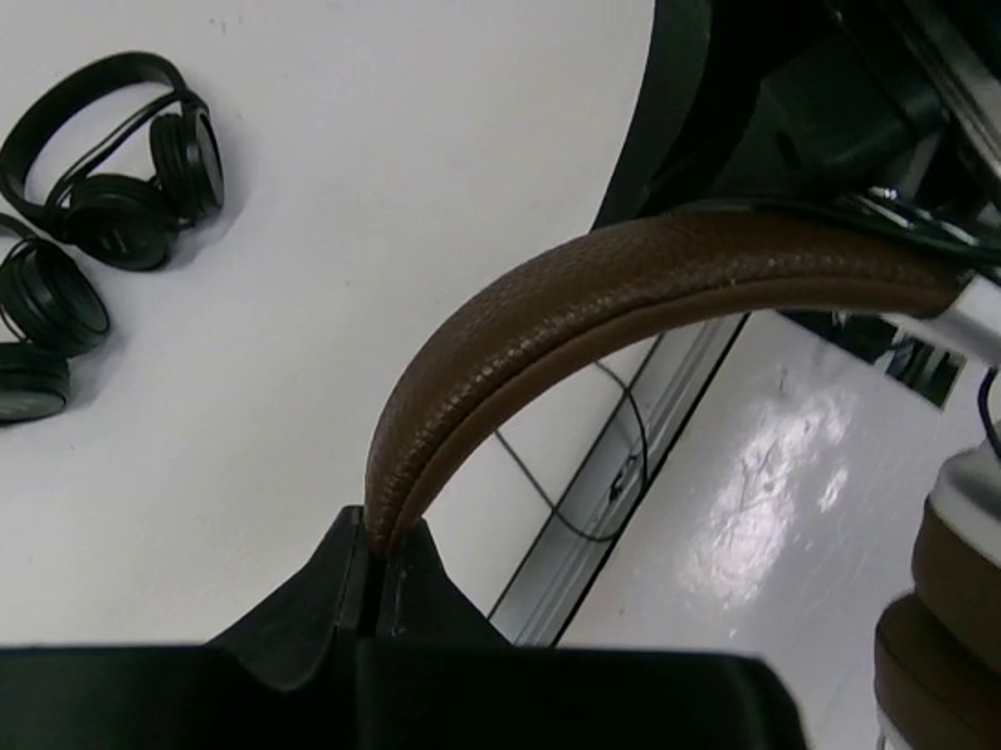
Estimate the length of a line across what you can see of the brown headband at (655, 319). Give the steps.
Physical size: about 8.0 cm
Edge pixels: (371, 444), (855, 233)
Size in pixels = sqrt((855 - 371)^2 + (444 - 233)^2) = 528 px
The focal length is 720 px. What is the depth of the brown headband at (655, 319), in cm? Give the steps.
Distance from the camera = focal length * physical size / size in pixels = 720 * 8.0 / 528 = 10.9 cm
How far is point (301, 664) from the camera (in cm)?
7.1
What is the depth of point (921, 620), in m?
0.16
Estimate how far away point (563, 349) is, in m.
0.10
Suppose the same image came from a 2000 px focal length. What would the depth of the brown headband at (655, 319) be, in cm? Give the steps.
Distance from the camera = focal length * physical size / size in pixels = 2000 * 8.0 / 528 = 30.3 cm
